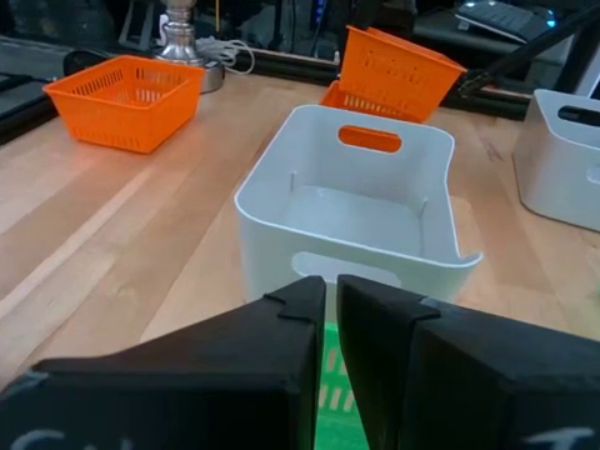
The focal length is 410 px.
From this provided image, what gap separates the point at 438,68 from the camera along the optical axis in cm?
35.3

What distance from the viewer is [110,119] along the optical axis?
402 mm

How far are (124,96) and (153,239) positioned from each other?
291 mm

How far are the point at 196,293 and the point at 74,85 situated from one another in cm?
31.4

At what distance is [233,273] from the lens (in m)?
0.29

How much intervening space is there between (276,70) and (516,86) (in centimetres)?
47.0

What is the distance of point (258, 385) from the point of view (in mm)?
35

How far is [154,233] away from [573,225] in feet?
1.34

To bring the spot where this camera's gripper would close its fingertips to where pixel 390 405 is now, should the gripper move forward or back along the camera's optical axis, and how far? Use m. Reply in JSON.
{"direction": "back", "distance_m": 0.043}

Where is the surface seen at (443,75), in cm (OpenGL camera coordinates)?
(12.4, 13.0, -35.5)

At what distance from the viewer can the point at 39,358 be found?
0.719 feet

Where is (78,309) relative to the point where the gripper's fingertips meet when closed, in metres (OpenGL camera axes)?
(-0.147, -0.033, -0.140)

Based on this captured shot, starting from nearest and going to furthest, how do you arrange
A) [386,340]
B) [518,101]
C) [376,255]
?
1. [386,340]
2. [376,255]
3. [518,101]

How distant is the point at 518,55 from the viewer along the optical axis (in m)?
0.69

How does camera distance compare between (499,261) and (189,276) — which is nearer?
(189,276)

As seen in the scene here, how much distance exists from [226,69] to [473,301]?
582 mm

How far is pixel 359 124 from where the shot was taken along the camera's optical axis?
1.188 feet

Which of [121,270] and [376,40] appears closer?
[121,270]

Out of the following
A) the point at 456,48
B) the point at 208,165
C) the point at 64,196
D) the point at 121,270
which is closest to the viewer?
the point at 121,270

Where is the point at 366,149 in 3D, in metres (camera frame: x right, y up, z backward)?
(0.061, 0.069, -0.373)

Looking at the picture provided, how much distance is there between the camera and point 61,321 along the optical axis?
24.0cm

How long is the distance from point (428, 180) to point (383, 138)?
57mm

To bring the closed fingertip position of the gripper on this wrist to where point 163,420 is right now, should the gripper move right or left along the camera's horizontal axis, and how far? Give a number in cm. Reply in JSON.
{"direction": "left", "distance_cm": 2.0}

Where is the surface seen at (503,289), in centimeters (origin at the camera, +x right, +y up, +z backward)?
(16.0, -5.1, -32.1)

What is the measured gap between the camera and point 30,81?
10.079 feet

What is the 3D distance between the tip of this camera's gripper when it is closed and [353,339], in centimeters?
2.3

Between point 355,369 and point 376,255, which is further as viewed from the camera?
point 376,255
